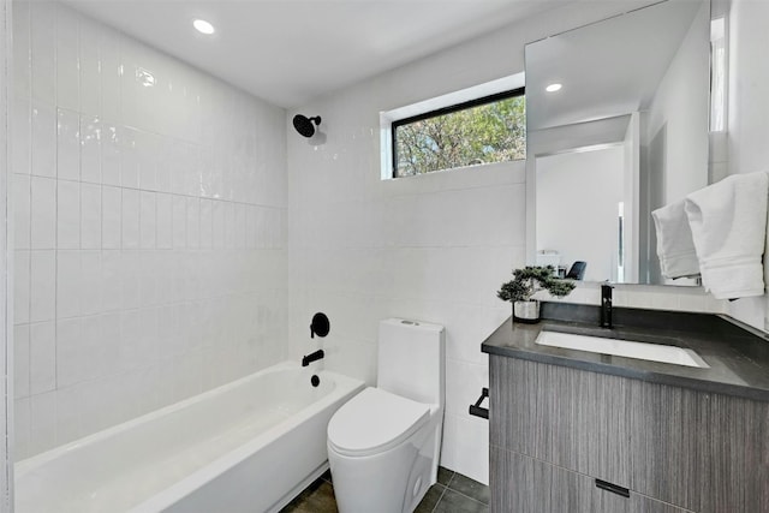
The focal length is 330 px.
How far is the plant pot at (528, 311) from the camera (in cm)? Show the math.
Endpoints: (512, 311), (540, 311)
Actual size ≈ 12.7 cm
Apparent size = 540 - 512 = 28 px
Distance from the camera = focal length × actual size / apparent size = 330 × 12.7 / 28 = 149.7 cm
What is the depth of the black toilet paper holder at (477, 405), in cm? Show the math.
Endpoints: (484, 387), (484, 419)
Actual size ≈ 13.0 cm
Apparent size = 419 - 387 = 32 px
Distance from the camera = focal length × actual size / apparent size = 330 × 13.0 / 32 = 134.1 cm
